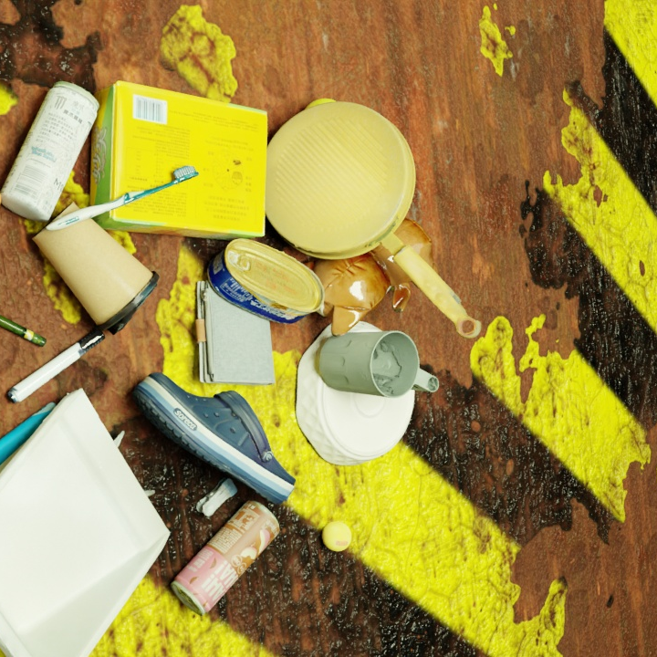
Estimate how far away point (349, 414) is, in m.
1.147
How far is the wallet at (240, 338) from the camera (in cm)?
105.2
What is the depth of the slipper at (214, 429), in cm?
101.0
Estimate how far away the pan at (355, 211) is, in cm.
104.8
